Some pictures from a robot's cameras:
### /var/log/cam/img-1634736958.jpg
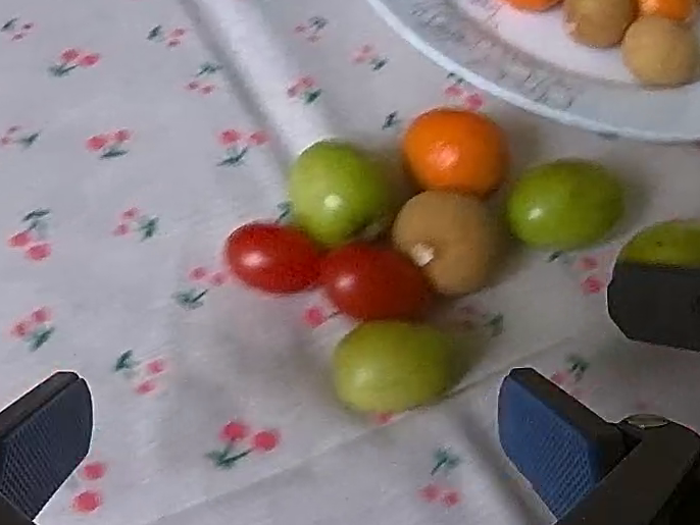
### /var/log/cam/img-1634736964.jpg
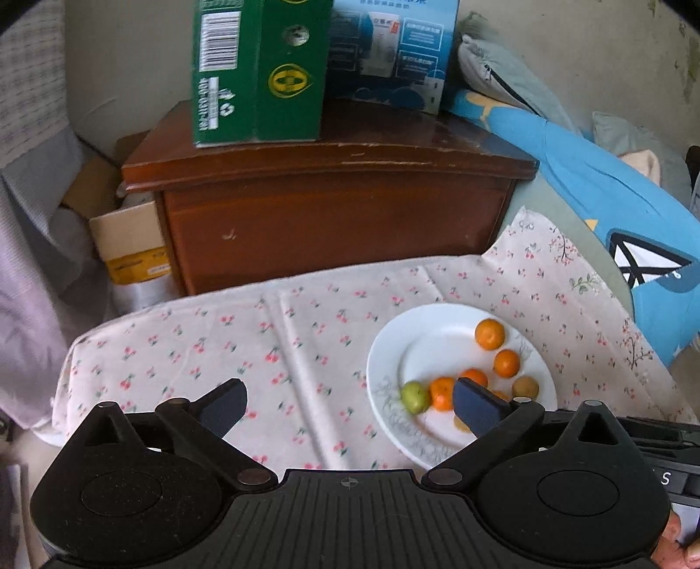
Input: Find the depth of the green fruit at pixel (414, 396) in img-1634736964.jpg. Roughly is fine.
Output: 27cm
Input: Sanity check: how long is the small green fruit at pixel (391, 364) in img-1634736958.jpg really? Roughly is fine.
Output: 3cm
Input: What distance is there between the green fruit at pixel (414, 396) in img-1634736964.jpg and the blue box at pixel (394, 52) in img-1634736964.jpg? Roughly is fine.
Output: 51cm
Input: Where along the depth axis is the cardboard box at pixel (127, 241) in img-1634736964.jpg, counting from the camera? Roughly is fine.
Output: 39cm
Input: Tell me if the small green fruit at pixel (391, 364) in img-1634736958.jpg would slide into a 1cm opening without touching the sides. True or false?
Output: false
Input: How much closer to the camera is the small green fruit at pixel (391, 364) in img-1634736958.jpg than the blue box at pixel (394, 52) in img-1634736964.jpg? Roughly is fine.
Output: 23cm
